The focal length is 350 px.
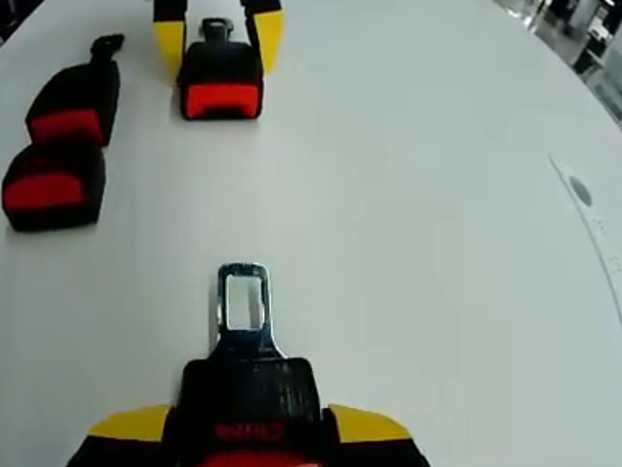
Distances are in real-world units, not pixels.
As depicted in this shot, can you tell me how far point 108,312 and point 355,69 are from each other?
0.904 feet

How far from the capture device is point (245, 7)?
0.203 meters

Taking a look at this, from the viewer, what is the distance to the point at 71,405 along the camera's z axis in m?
0.108

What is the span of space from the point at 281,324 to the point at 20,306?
13.0 centimetres

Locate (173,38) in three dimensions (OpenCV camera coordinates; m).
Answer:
(-0.085, -0.133, 0.194)

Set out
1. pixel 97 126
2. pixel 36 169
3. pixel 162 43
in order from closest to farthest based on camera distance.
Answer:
pixel 36 169 → pixel 97 126 → pixel 162 43

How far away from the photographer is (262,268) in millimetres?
159

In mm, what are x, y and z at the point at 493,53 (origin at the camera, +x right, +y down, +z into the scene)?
(322, -293, 465)

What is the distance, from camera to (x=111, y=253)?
0.489 feet

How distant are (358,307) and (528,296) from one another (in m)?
0.137

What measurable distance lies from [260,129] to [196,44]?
8.0 cm

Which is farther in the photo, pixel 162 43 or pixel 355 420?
pixel 162 43

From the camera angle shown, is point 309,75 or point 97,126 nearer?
point 97,126

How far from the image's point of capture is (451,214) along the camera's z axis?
0.222m

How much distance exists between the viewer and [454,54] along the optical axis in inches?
15.33

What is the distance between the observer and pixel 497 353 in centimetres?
17.8

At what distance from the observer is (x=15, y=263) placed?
13.0cm

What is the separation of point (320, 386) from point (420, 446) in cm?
6.2

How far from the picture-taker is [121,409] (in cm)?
11.6

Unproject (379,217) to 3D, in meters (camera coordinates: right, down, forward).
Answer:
(0.041, -0.009, 0.203)

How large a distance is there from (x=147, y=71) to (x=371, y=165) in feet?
0.600

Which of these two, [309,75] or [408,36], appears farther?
[408,36]

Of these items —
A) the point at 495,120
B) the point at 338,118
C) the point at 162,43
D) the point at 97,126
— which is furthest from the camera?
the point at 495,120
